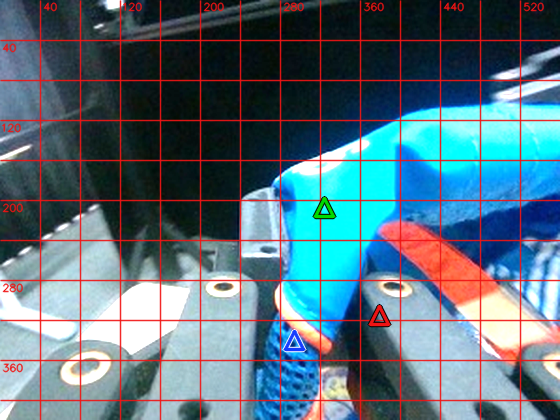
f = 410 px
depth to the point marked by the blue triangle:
7.4 cm
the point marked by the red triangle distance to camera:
6.8 cm
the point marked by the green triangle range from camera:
8.0 cm
